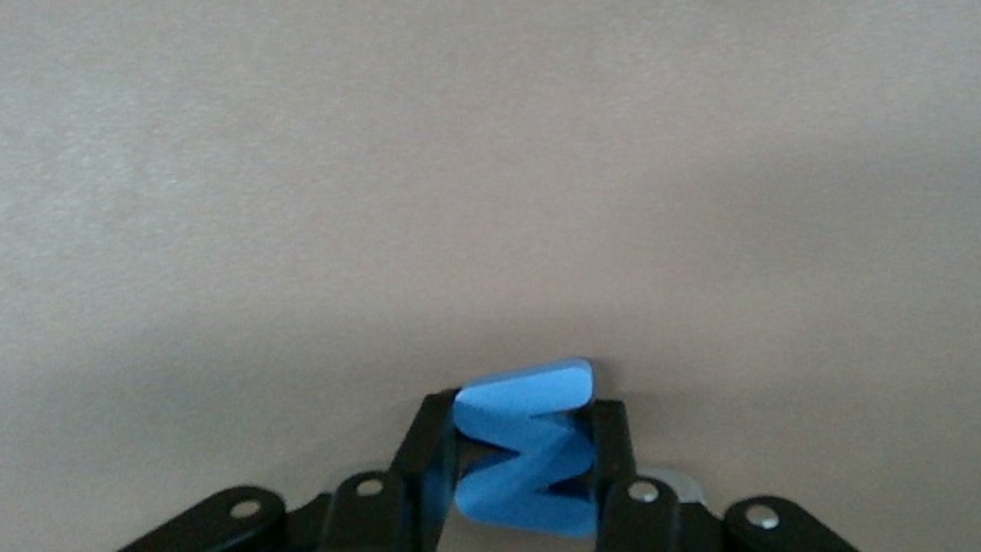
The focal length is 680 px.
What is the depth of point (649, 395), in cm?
15.9
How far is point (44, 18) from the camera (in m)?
0.152
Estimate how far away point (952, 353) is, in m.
0.160
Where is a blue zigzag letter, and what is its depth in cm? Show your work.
Position in the image: (512, 412)
Edge pixels: (523, 371), (525, 528)
Size in the image = √((525 - 523)² + (528 - 371)²) = 157 px
Physical size ≈ 3.4 cm
Depth = focal length × physical size / size in the image = 680 × 3.4 / 157 = 14.7 cm
